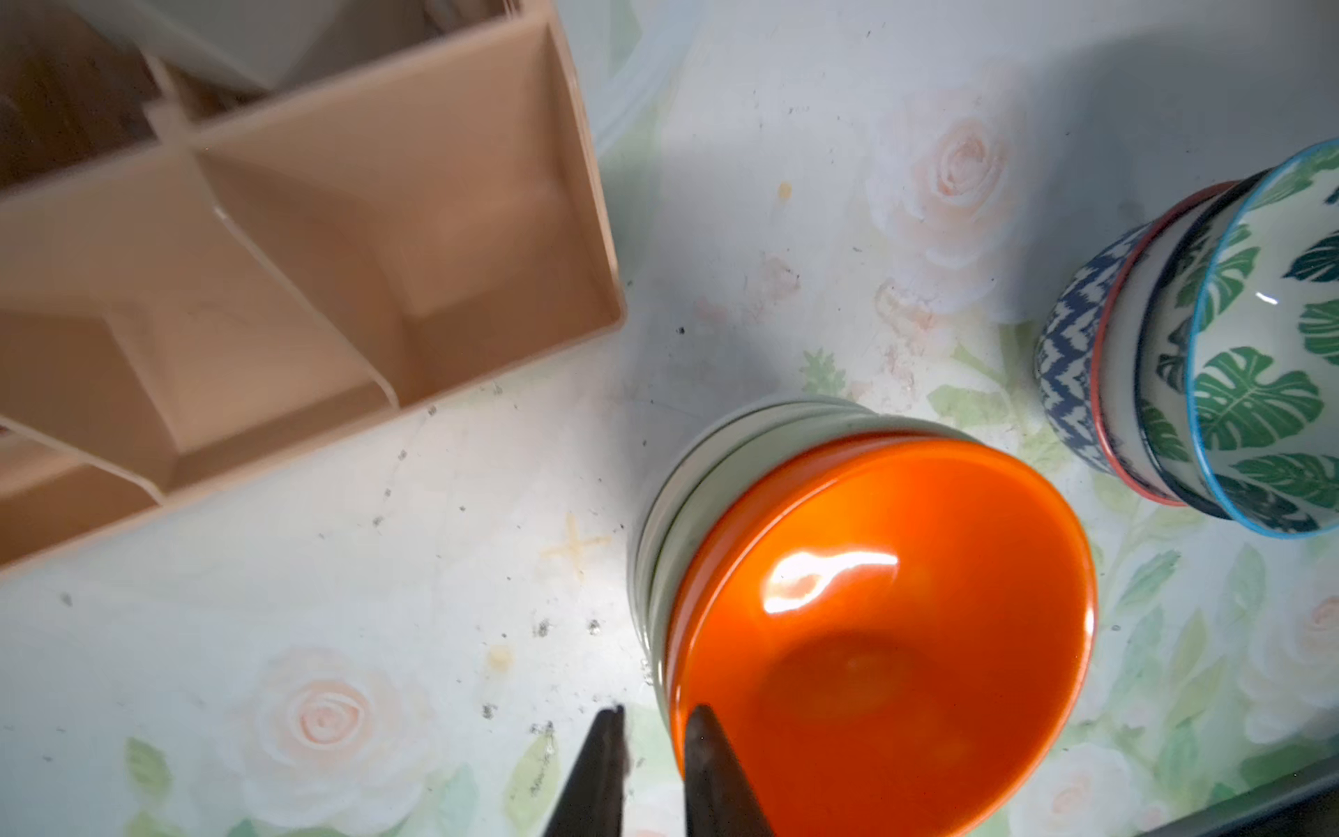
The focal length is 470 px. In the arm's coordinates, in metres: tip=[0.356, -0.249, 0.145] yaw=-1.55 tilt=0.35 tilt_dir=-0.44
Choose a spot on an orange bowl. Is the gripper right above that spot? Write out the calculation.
Orange bowl: pixel (883, 622)
Going straight down, the gripper lands at: (650, 667)
Offset right in the image ≈ 0.076 m
Offset up in the image ≈ -0.010 m (measured parallel to the ground, though from here the point appears above the landing spot)
Image right, in the arm's axes = (cos(yaw), sin(yaw)) = (cos(-1.55), sin(-1.55)) = (0.021, -1.000)
Image up, in the arm's axes = (-sin(yaw), cos(yaw)) = (1.000, 0.021)
Move = offset right × image right + offset up × image up = 0.076 × (0.021, -1.000) + (-0.010) × (1.000, 0.021) = (-0.008, -0.076) m
New position = tip + move = (0.356, -0.249) + (-0.008, -0.076) = (0.348, -0.325) m
Length of the move = √((-0.008)² + (-0.076)²) = 0.076 m
Lined up (within 0.02 m)? 0.076 ≥ 0.02, so no
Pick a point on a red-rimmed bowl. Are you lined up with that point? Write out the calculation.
Red-rimmed bowl: pixel (1110, 378)
Going straight down, the gripper lands at: (650, 667)
Offset right in the image ≈ 0.180 m
Offset up in the image ≈ 0.058 m
Image right, in the arm's axes = (cos(yaw), sin(yaw)) = (cos(-1.55), sin(-1.55)) = (0.021, -1.000)
Image up, in the arm's axes = (-sin(yaw), cos(yaw)) = (1.000, 0.021)
Move = offset right × image right + offset up × image up = 0.180 × (0.021, -1.000) + 0.058 × (1.000, 0.021) = (0.062, -0.179) m
New position = tip + move = (0.356, -0.249) + (0.062, -0.179) = (0.418, -0.428) m
Length of the move = √(0.062² + (-0.179)²) = 0.189 m
Lined up (within 0.02 m)? 0.189 ≥ 0.02, so no
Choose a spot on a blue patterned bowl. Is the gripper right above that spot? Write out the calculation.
Blue patterned bowl: pixel (1068, 353)
Going straight down, the gripper lands at: (650, 667)
Offset right in the image ≈ 0.183 m
Offset up in the image ≈ 0.066 m
Image right, in the arm's axes = (cos(yaw), sin(yaw)) = (cos(-1.55), sin(-1.55)) = (0.021, -1.000)
Image up, in the arm's axes = (-sin(yaw), cos(yaw)) = (1.000, 0.021)
Move = offset right × image right + offset up × image up = 0.183 × (0.021, -1.000) + 0.066 × (1.000, 0.021) = (0.070, -0.182) m
New position = tip + move = (0.356, -0.249) + (0.070, -0.182) = (0.426, -0.431) m
Length of the move = √(0.070² + (-0.182)²) = 0.195 m
Lined up (within 0.02 m)? 0.195 ≥ 0.02, so no
